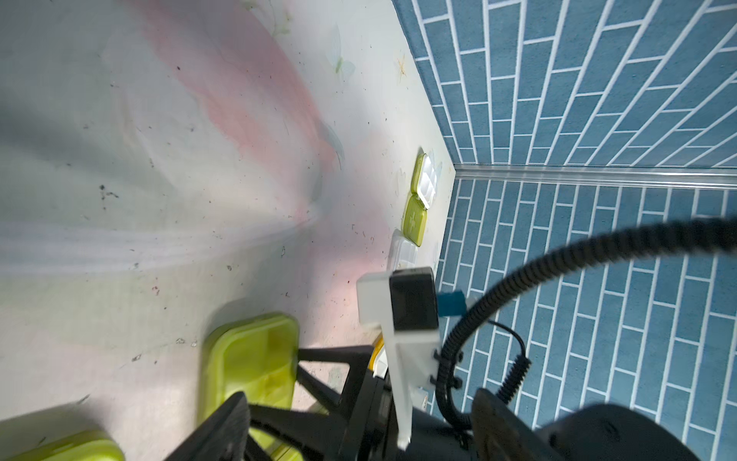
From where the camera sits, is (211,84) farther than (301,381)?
No

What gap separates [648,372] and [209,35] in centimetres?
91.9

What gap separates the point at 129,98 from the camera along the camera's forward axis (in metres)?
0.116

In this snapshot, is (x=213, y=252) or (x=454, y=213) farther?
(x=454, y=213)

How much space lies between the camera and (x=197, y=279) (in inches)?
6.08

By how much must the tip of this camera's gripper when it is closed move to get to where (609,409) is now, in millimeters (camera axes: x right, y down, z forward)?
(115, 19, 23)

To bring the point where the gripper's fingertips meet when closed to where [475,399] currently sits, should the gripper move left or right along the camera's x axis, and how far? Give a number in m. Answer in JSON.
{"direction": "right", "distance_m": 0.041}

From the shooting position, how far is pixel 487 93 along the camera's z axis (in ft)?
1.510

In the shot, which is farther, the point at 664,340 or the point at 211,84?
the point at 664,340

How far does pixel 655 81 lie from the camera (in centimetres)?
36.4

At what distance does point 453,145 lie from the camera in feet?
2.220

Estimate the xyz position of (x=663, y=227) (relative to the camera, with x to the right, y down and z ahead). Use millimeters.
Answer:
(78, -5, 66)

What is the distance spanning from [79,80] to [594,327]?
88.9cm

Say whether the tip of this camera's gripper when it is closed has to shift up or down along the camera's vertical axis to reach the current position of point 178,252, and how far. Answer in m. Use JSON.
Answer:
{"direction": "up", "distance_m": 0.048}

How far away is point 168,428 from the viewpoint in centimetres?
15.3

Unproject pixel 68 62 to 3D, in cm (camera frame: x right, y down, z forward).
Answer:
(-11.1, -6.7, 9.9)

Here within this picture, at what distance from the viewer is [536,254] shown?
692 mm

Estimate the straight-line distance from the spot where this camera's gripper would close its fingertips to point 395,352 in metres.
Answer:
0.050

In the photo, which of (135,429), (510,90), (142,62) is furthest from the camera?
(510,90)

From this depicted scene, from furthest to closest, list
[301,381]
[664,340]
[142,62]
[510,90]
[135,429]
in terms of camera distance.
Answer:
[664,340]
[510,90]
[301,381]
[135,429]
[142,62]

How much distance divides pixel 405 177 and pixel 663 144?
51.7 centimetres

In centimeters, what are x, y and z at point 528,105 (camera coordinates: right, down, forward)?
(30.5, -24.0, 46.5)

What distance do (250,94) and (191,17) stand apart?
4.1 cm

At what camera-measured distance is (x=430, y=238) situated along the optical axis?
623 millimetres

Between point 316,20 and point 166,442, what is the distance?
291 mm

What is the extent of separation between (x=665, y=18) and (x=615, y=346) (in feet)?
2.005

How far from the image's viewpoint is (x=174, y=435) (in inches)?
6.18
